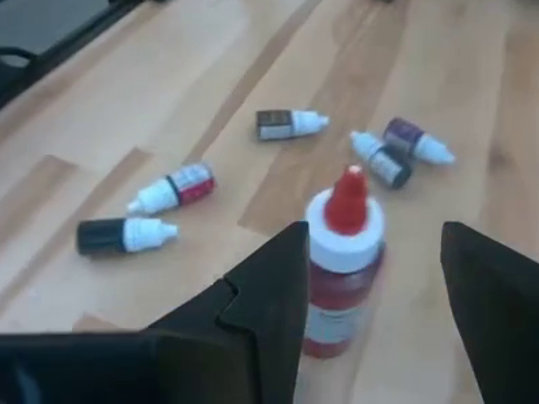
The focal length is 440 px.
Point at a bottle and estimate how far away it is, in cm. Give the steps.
Position in the image: (186, 186)
Edges: (129, 214), (210, 173)
Apparent span = √((210 - 129)² + (214 - 173)²) = 91 px
Actual span ≈ 4.9 cm
Distance = focal length · actual span / apparent span = 440 · 4.9 / 91 = 23.7 cm
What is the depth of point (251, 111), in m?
0.316
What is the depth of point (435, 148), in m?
0.290
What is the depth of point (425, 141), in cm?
29.1
